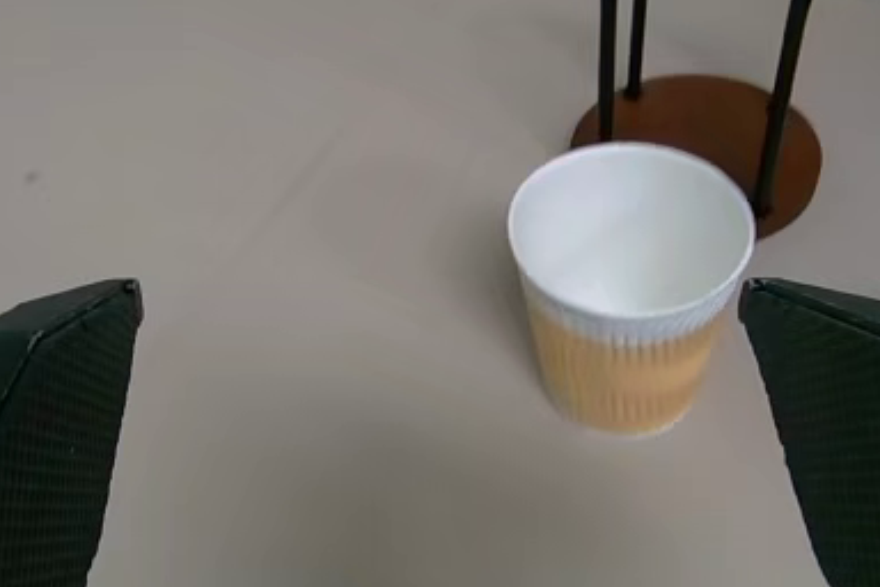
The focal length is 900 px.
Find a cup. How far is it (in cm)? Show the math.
Location: (631, 237)
Edges: (560, 409), (662, 148)
Size in the image = √((662 - 560)² + (409 - 148)²) = 280 px
Real size ≈ 9.6 cm
Distance from the camera = focal length × real size / size in the image = 900 × 9.6 / 280 = 30.9 cm
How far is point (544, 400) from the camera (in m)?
0.337
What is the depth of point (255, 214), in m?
0.438
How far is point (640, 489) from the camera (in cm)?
30.7
